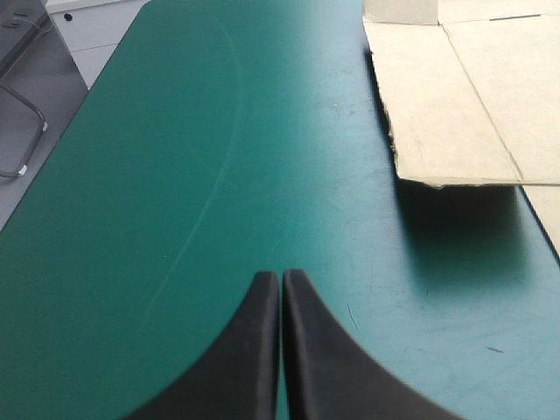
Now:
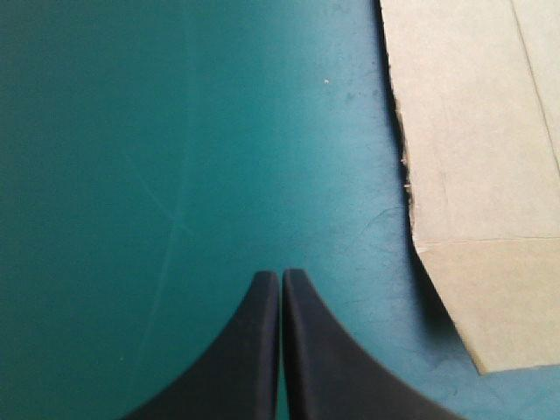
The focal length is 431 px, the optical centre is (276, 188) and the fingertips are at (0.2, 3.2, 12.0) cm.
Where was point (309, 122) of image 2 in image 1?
[322, 125]
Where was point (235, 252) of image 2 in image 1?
[263, 194]
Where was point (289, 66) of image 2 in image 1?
[309, 99]
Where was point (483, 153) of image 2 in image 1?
[447, 132]
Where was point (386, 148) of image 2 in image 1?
[378, 137]
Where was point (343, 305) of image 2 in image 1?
[345, 223]
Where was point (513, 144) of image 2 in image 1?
[468, 129]
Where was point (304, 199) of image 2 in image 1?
[317, 164]
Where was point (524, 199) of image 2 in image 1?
[479, 157]
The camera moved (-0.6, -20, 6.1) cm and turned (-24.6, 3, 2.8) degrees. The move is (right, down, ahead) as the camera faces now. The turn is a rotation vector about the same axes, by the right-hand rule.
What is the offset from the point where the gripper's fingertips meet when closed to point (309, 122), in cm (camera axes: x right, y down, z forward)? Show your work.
In image 1: (322, 125)
Lens distortion: small
With the camera's turn undone = (322, 125) rotated by (24.6, -3, -2.8) degrees = (296, -92)
Disparity in y = -92 - 122 = -214 px
Pixels from centre = -92 - 188 = -280 px
Depth = (focal length × move down - pixels from centre × move ahead) / disparity = (431 × (-20) - (-280) × 6.1) / (-214) = (-8620 - (-1708)) / (-214) = -6912 / (-214) = 32.3 cm
Right of the camera = (x - centre x) × depth / focal length = (309 - 276) × 32.3 / 431 = 2.5 cm
Down from the camera = (y - centre y) × depth / focal length = (122 - 188) × 32.3 / 431 = -4.9 cm
From the fingertips = (right, down, depth) - fingertips = (2.5, -4.9, 32.3) - (0.2, 3.2, 12.0) = (2.3, -8.1, 20.3) cm
Would closing now pinch that exact spot? no
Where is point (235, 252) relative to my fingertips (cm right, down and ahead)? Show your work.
In image 1: (263, 194)
Lens distortion: small
With the camera's turn undone = (263, 194) rotated by (24.6, -3, -2.8) degrees = (233, -1)
Disparity in y = -1 - 252 = -253 px
Pixels from centre = -1 - 188 = -189 px
Depth = (focal length × move down - pixels from centre × move ahead) / disparity = (431 × (-20) - (-189) × 6.1) / (-253) = (-8620 - (-1152.9)) / (-253) = -7467.1 / (-253) = 29.5 cm
Right of the camera = (x - centre x) × depth / focal length = (235 - 276) × 29.5 / 431 = -2.8 cm
Down from the camera = (y - centre y) × depth / focal length = (252 - 188) × 29.5 / 431 = 4.4 cm
From the fingertips = (right, down, depth) - fingertips = (-2.8, 4.4, 29.5) - (0.2, 3.2, 12.0) = (-3.0, 1.2, 17.5) cm
Would closing now pinch that exact spot? no
